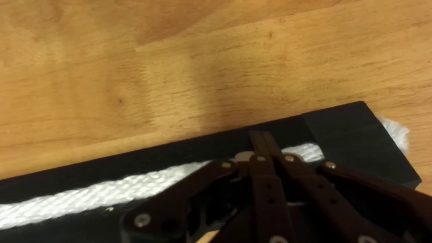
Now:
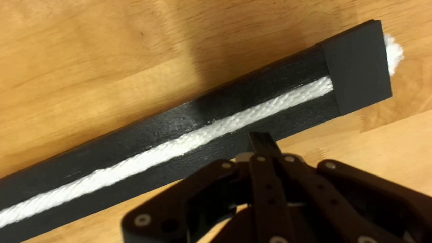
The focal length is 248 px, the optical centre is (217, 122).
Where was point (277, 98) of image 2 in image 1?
hidden
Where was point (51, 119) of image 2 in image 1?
out of view
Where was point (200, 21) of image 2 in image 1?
[187, 98]
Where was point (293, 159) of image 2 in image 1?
on the gripper
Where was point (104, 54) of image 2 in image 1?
[72, 115]
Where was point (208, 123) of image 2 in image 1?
hidden
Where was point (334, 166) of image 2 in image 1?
on the gripper
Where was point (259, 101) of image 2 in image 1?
hidden
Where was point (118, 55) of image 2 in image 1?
[87, 119]
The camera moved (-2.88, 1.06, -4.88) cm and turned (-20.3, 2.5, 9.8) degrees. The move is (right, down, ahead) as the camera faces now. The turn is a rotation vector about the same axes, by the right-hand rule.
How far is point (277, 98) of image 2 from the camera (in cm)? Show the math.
In image 1: hidden, so can't triangulate
Depth by eye ≈ 21.7 cm
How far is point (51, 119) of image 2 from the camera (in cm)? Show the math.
In image 1: out of view, so can't triangulate
Depth by eye ≈ 27.1 cm
